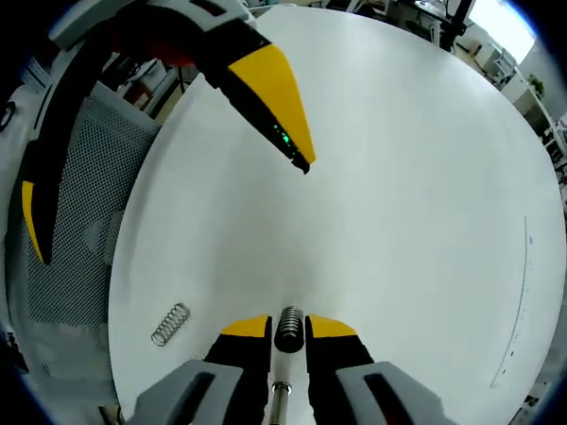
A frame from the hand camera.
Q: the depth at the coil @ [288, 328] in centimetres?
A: About 9.9 centimetres
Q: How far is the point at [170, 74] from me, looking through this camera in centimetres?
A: About 114.2 centimetres
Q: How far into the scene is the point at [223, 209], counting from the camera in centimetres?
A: About 16.5 centimetres
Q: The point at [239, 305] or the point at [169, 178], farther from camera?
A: The point at [169, 178]
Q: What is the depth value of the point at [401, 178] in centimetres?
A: About 16.3 centimetres
